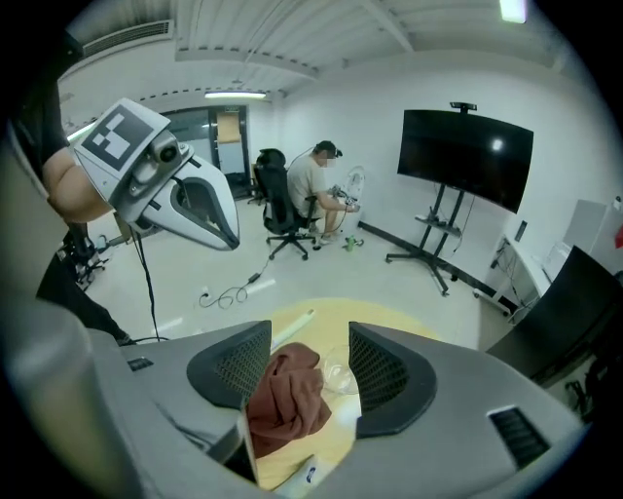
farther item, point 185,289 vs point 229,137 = point 229,137
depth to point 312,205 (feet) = 7.2
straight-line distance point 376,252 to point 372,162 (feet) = 6.6
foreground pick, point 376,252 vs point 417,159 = point 417,159
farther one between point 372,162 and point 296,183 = point 372,162
